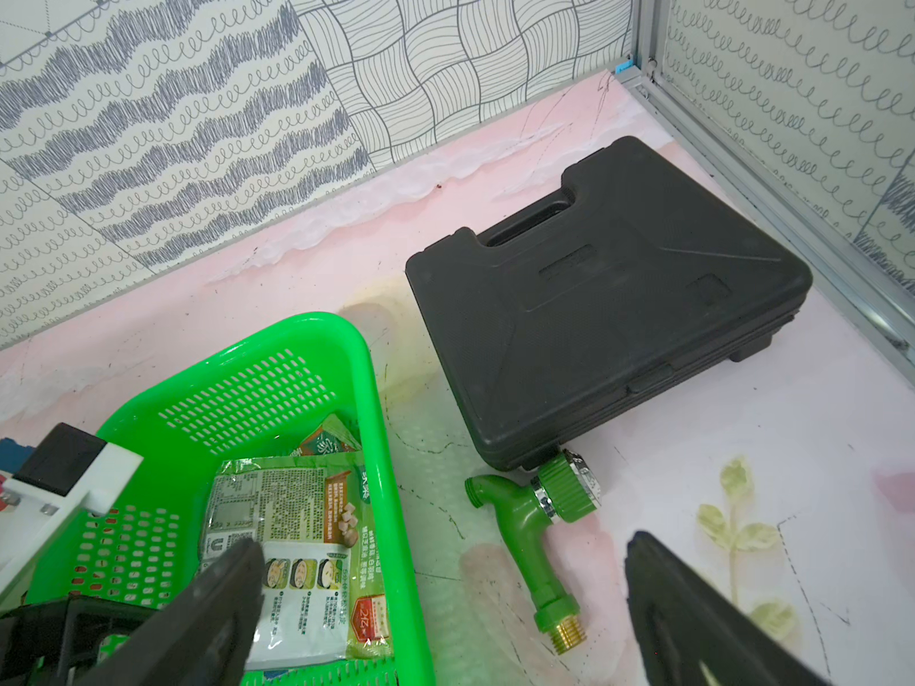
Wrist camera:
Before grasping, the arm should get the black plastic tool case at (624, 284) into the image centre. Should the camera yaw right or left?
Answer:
right
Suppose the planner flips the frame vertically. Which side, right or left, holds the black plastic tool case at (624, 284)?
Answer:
right
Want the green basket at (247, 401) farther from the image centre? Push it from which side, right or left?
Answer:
right
